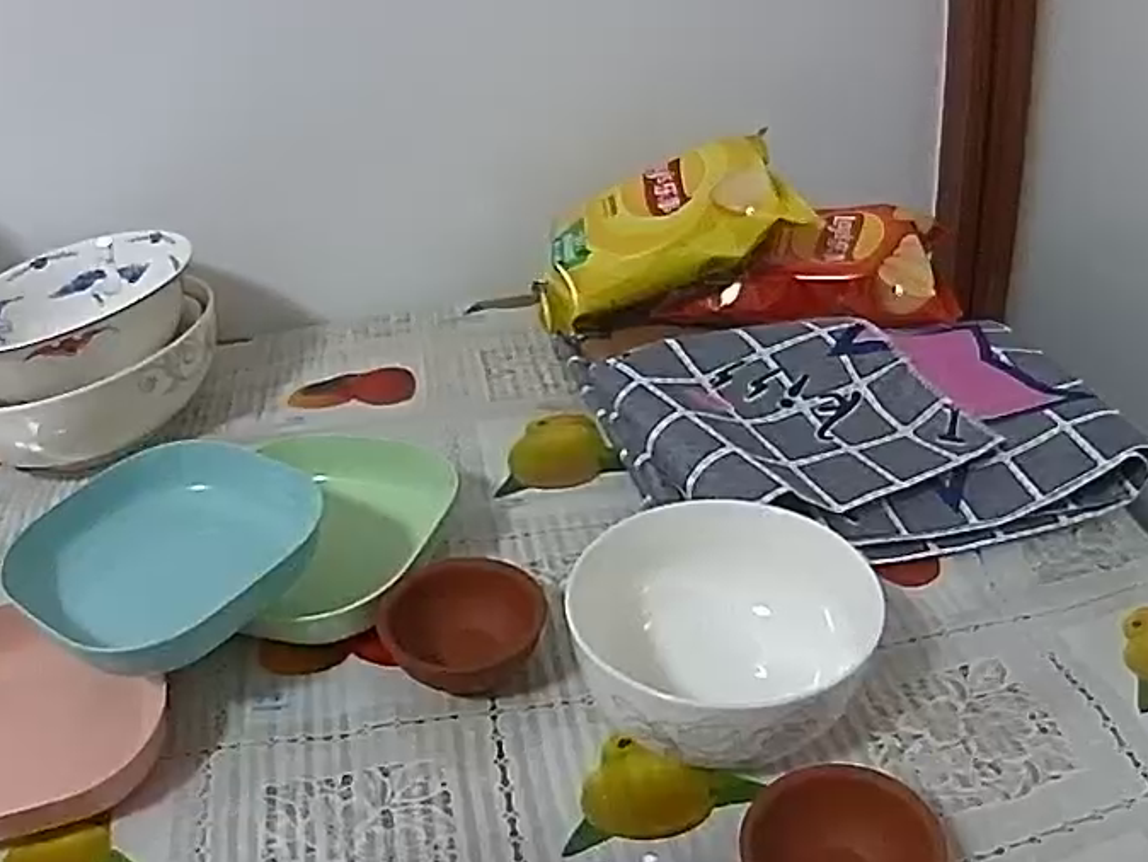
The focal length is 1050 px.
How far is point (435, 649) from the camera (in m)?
0.446
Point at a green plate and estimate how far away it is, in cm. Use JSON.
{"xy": [380, 493], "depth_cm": 54.7}
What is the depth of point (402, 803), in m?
0.398
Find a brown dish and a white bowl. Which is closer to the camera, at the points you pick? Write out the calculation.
Brown dish: at (843, 854), depth ~ 36.2 cm
White bowl: at (721, 622), depth ~ 44.6 cm
Compare the depths: 36.2 < 44.6
Closer to the camera: brown dish
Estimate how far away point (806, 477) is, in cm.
50.6
